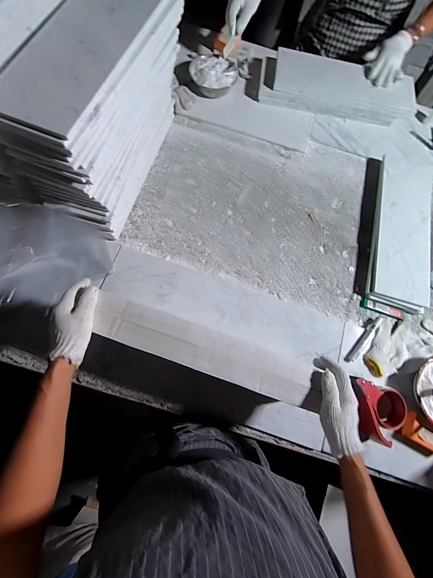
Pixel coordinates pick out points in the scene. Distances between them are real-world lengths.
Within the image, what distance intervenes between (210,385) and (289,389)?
218mm

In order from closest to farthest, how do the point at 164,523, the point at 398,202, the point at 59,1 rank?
the point at 164,523, the point at 59,1, the point at 398,202

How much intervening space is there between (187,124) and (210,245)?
42.3cm

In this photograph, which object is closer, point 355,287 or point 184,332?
point 184,332

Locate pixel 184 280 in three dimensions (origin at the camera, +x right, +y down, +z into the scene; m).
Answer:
(-0.084, -0.021, 0.630)

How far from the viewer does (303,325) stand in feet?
2.05

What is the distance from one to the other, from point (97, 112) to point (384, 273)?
0.72 metres

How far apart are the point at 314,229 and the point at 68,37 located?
0.68 meters

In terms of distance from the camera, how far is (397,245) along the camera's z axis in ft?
2.23

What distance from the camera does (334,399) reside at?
0.40m

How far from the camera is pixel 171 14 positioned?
1.713ft

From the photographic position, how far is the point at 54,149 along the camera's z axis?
1.309 feet

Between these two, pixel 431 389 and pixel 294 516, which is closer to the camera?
pixel 294 516

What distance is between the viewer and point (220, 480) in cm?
29.8

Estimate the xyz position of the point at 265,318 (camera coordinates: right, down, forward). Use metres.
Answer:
(0.123, 0.074, 0.619)

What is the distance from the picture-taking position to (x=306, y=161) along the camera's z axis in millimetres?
777

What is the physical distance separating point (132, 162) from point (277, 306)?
19.68 inches

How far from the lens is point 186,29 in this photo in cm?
146.2

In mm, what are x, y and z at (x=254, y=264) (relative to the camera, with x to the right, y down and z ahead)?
(103, -66, 663)

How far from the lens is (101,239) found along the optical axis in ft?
1.96

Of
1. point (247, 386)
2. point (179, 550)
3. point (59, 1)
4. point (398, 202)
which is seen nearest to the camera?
point (179, 550)

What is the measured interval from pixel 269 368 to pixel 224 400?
194mm

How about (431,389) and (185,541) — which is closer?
(185,541)
